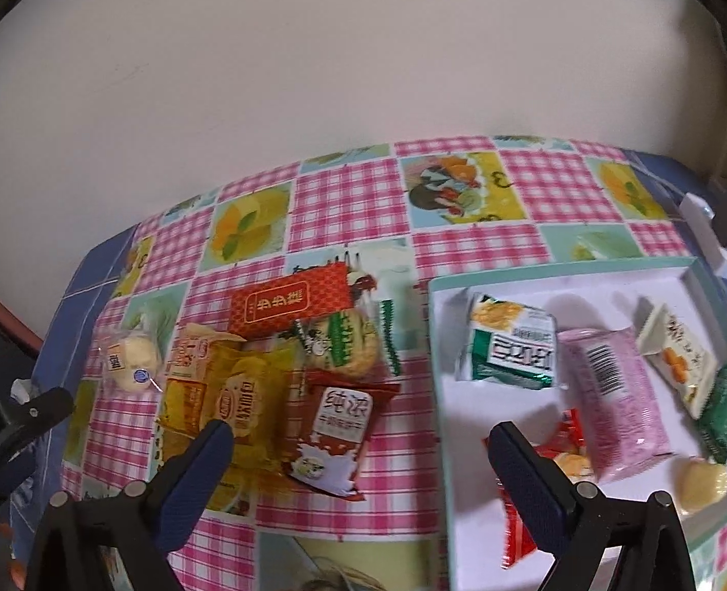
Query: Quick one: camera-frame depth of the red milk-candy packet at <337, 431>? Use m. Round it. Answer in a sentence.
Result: The red milk-candy packet at <337, 431> is at a depth of 0.17 m.
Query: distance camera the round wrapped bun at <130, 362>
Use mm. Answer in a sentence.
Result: In this image, the depth of the round wrapped bun at <130, 362> is roughly 232 mm.
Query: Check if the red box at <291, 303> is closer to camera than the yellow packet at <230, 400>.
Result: No.
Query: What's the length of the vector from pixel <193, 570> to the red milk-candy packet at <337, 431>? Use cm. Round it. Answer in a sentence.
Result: Taking depth into account, pixel <193, 570> and the red milk-candy packet at <337, 431> are 17 cm apart.
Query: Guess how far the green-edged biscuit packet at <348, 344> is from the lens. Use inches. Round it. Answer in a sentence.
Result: The camera sees the green-edged biscuit packet at <348, 344> at a depth of 8 in.
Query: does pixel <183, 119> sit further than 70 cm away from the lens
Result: No.
